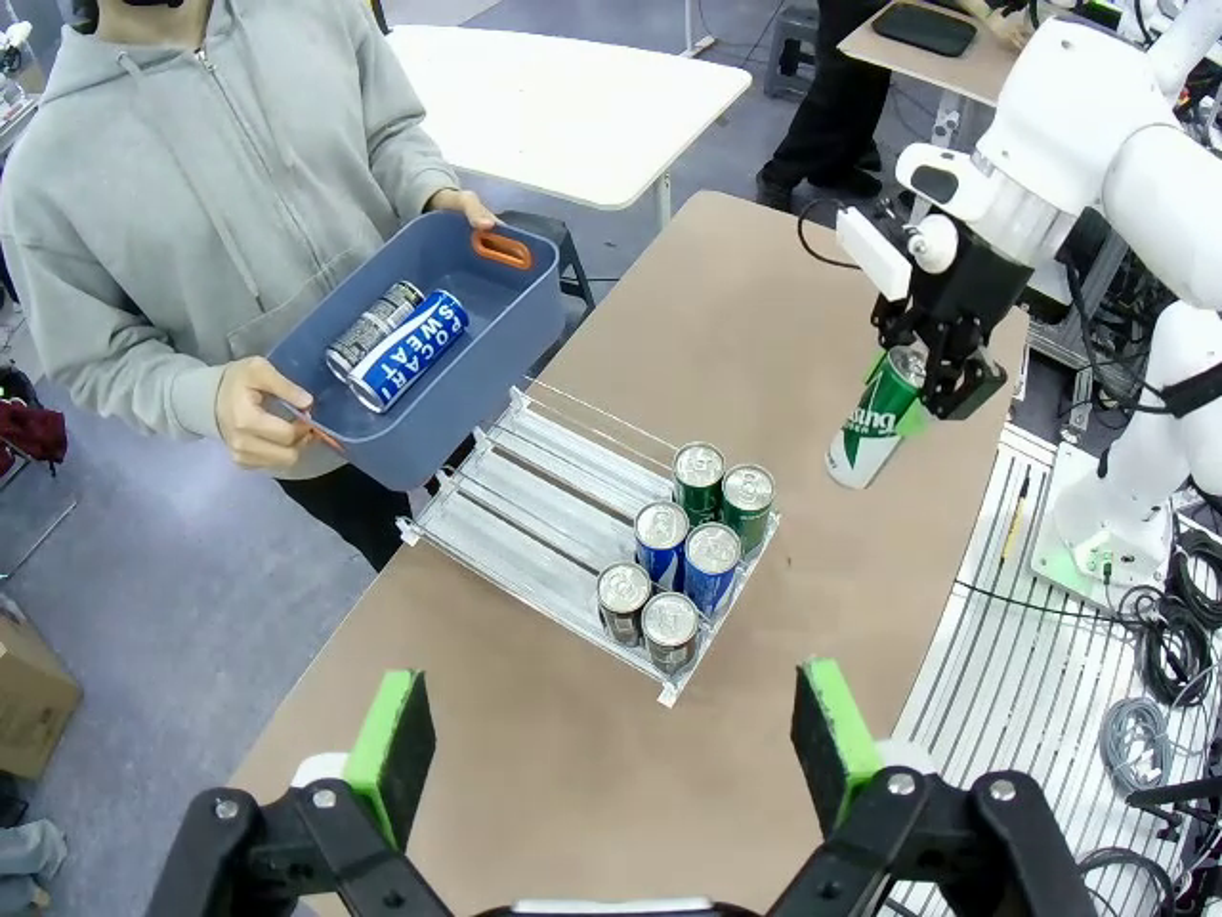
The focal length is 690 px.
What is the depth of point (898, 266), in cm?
37.8
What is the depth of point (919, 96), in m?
2.919
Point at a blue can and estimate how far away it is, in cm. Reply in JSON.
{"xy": [379, 381], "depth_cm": 64.0}
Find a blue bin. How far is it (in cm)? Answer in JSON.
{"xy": [503, 272], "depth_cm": 74.0}
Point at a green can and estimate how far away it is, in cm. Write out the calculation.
Position in the image: (749, 491)
Opposite edges: (722, 510), (770, 510)
Span in the image = 770 - 722 = 48 px
Actual span ≈ 4.6 cm
Depth = focal length × actual span / span in the image = 690 × 4.6 / 48 = 66.1 cm
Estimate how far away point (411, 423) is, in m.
0.585
